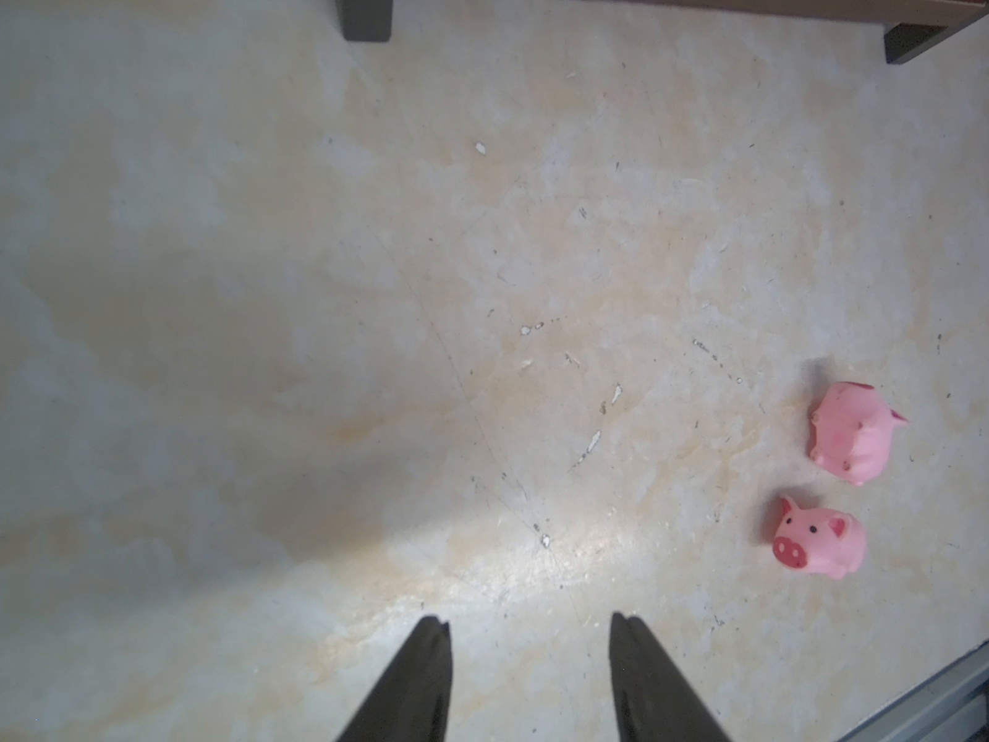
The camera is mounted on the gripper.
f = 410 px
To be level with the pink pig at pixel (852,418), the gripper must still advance 0.11m.
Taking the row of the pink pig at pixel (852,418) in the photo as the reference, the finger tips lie below it.
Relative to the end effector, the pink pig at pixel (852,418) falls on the right.
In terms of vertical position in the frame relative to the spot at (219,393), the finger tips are further down.
